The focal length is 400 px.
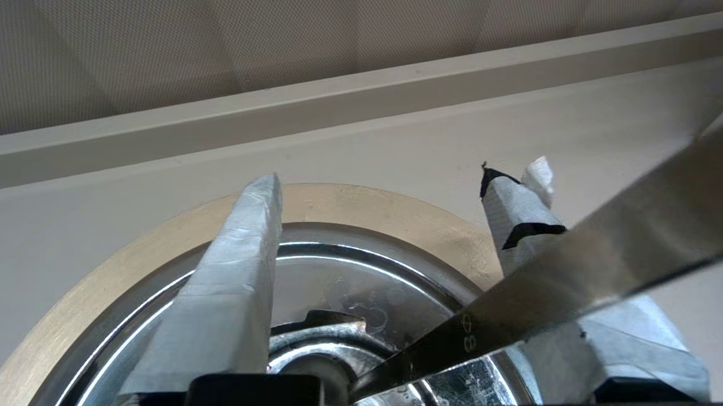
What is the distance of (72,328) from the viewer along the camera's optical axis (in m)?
0.189

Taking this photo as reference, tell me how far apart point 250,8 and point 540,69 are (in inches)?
7.47

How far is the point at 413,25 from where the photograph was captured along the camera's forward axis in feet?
0.823

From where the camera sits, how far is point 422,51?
0.880ft

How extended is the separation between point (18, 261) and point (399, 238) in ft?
0.722

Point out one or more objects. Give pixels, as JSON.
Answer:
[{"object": "flat steel strip", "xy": [601, 266]}]

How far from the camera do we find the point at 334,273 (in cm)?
21.0

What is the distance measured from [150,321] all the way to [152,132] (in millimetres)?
113

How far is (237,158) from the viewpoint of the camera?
0.833ft

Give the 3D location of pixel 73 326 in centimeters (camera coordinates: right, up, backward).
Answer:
(-14.2, -6.1, -18.9)

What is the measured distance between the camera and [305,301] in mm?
204

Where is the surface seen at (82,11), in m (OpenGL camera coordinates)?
(-0.145, 0.099, -0.197)

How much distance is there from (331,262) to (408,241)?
4.3 cm

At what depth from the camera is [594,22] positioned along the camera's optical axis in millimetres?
280

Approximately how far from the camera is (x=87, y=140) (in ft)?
0.752
